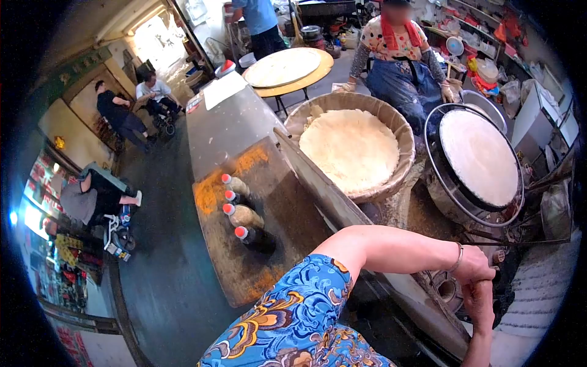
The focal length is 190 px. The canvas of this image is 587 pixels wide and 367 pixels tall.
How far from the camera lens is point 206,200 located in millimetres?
733

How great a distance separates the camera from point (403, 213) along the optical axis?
1116 millimetres

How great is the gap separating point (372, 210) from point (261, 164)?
83.9cm

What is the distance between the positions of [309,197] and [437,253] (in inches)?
17.44

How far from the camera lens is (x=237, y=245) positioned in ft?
2.04

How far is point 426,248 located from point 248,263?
1.765 feet

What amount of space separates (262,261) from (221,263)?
0.548 feet

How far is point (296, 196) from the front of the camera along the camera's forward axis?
25.56 inches

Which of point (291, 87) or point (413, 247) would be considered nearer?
point (413, 247)

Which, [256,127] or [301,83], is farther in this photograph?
[301,83]

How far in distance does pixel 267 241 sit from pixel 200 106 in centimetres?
119.0

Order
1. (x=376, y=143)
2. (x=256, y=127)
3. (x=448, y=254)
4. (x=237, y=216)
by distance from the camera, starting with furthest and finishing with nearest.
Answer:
1. (x=376, y=143)
2. (x=256, y=127)
3. (x=237, y=216)
4. (x=448, y=254)

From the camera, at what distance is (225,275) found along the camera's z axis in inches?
22.65

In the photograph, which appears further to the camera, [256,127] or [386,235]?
[256,127]

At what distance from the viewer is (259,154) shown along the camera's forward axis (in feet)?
2.57

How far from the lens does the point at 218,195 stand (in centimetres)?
73.4

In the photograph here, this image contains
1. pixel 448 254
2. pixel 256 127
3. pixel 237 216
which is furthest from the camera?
pixel 256 127

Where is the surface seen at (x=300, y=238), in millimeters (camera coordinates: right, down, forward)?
(0, 174, 585)

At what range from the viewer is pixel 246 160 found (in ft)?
2.56

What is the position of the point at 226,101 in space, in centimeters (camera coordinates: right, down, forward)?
(-50.6, -56.1, 112.6)

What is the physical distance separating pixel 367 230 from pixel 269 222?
1.369 feet

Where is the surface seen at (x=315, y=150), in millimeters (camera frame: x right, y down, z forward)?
(86, -201, 1120)

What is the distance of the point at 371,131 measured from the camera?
1112 millimetres
